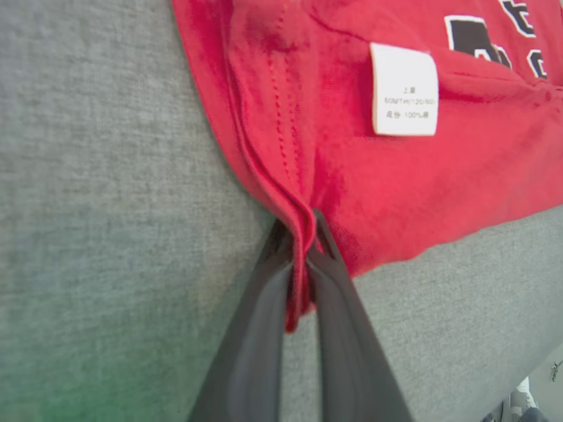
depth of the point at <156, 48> about 0.068m
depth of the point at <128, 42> about 0.065m
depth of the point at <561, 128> about 0.184m
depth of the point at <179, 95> about 0.071m
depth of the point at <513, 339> about 0.148m
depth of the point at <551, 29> about 0.206m
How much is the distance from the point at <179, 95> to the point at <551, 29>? about 0.302m
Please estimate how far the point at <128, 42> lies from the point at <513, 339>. about 0.212m
